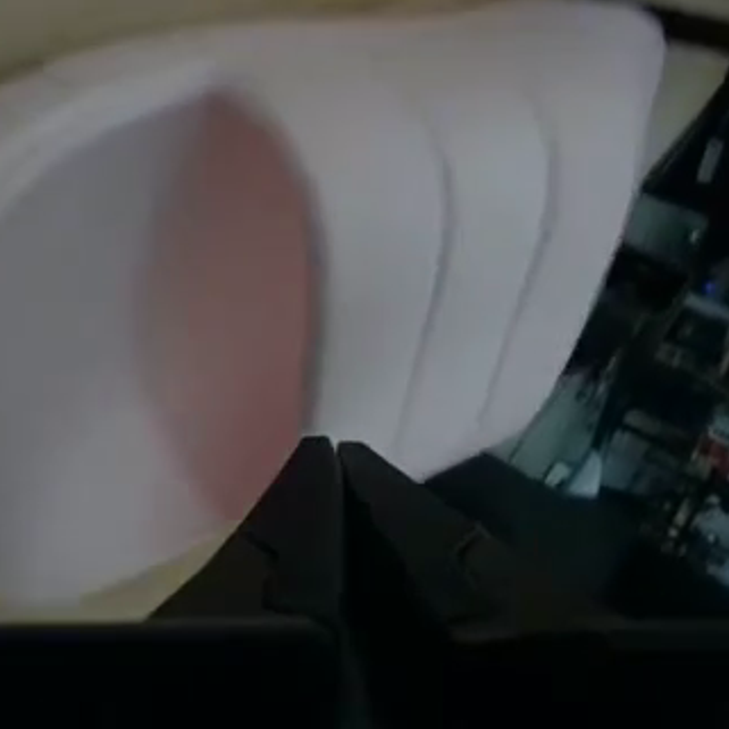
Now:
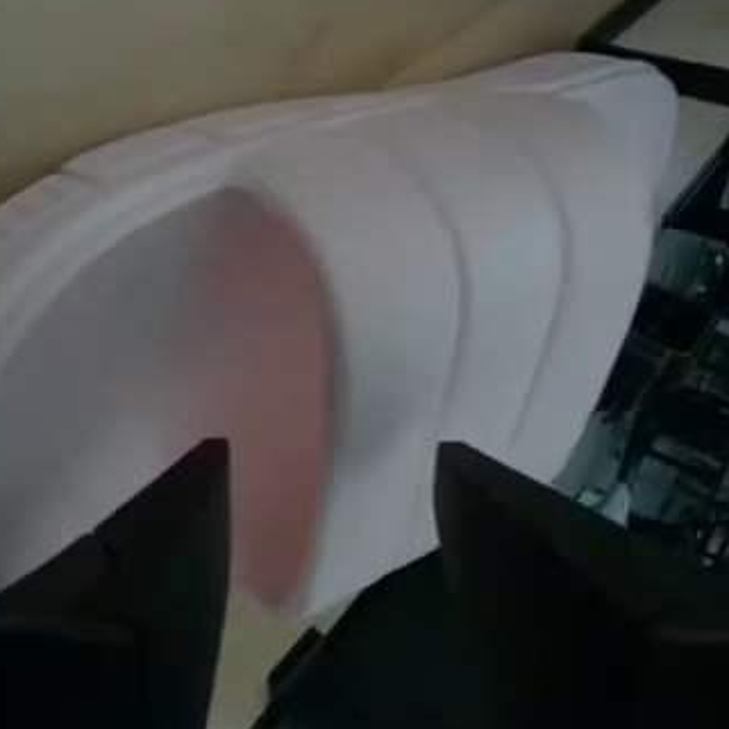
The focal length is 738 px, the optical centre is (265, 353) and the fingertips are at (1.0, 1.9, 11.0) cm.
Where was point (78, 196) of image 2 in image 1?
[51, 91]
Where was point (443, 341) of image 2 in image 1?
[426, 269]
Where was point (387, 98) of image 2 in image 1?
[373, 21]
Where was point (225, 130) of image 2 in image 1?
[209, 35]
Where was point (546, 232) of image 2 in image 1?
[533, 165]
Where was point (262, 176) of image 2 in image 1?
[243, 85]
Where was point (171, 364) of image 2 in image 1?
[145, 287]
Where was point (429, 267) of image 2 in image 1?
[415, 188]
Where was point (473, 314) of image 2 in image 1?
[456, 243]
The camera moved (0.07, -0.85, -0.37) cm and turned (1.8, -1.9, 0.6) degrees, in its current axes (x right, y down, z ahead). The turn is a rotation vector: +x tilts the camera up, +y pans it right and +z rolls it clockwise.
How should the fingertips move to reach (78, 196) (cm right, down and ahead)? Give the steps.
Match in image 1: (51, 91)
Lens distortion: small
Corrected for the turn = (51, 91) rotated by (-1.8, 1.9, -0.6) degrees = (77, 121)
Parallax in y = 121 − 196 = -75 px
Pixels from centre = 121 − 353 = -232 px
Depth = (focal length × move down − pixels from centre × move ahead) ÷ parallax = (738 × (-0.85) − (-232) × (-0.37)) ÷ (-75) = (-627.3 − 85.84) ÷ (-75) = -713.14 ÷ (-75) = 9.5 cm
Right of the camera = (x − centre x) × depth ÷ focal length = (78 − 265) × 9.5 ÷ 738 = -2.4 cm
Down from the camera = (y − centre y) × depth ÷ focal length = (196 − 353) × 9.5 ÷ 738 = -2.0 cm
From the fingertips = (right, down, depth) − fingertips = (-2.4, -2.0, 9.5) − (1.0, 1.9, 11.0) = (-3.4, -3.9, -1.5) cm
Between the fingers? no
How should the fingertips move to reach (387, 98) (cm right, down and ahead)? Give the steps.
Match in image 1: (373, 21)
Lens distortion: small
Corrected for the turn = (373, 21) rotated by (-1.8, 1.9, -0.6) degrees = (393, 46)
Parallax in y = 46 − 98 = -52 px
Pixels from centre = 46 − 353 = -307 px
Depth = (focal length × move down − pixels from centre × move ahead) ÷ parallax = (738 × (-0.85) − (-307) × (-0.37)) ÷ (-52) = (-627.3 − 113.59) ÷ (-52) = -740.89 ÷ (-52) = 14.2 cm
Right of the camera = (x − centre x) × depth ÷ focal length = (387 − 265) × 14.2 ÷ 738 = 2.3 cm
Down from the camera = (y − centre y) × depth ÷ focal length = (98 − 353) × 14.2 ÷ 738 = -4.9 cm
From the fingertips = (right, down, depth) − fingertips = (2.3, -4.9, 14.2) − (1.0, 1.9, 11.0) = (1.3, -6.8, 3.2) cm
Between the fingers? no
